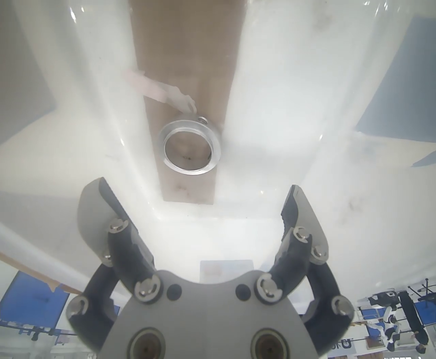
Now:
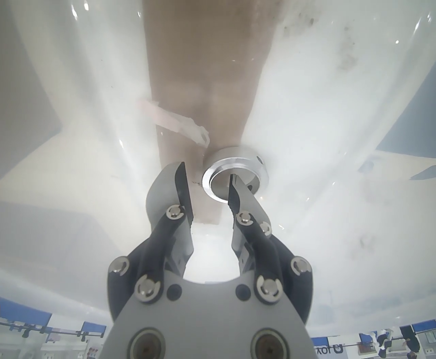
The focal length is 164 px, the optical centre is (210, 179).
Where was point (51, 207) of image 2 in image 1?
[49, 192]
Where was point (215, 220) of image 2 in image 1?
[209, 199]
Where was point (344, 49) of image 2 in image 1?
[317, 9]
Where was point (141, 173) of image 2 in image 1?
[133, 150]
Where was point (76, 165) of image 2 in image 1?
[70, 144]
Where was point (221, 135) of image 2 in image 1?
[207, 104]
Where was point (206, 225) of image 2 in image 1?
[200, 205]
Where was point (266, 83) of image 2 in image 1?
[246, 47]
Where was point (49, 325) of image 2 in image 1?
[57, 326]
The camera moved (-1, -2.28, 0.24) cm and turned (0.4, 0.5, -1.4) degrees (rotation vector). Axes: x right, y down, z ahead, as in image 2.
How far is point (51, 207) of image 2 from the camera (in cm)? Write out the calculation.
Match in image 1: (49, 192)
Lens distortion: too large to triangulate
Depth ≈ 20.1 cm
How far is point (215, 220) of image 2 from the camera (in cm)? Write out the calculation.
Match in image 1: (209, 199)
Lens distortion: small
Without the rotation = (209, 199) rotated by (-0.4, -0.5, 1.4) degrees = (207, 200)
Shift in y = 200 − 220 = -20 px
Pixels from centre = 200 − 179 = 21 px
Depth = (focal length × move down − pixels from centre × move ahead) ÷ shift = (164 × (-2.28) − 21 × 0.24) ÷ (-20) = (-373.92 − 5.04) ÷ (-20) = -378.96 ÷ (-20) = 18.9 cm
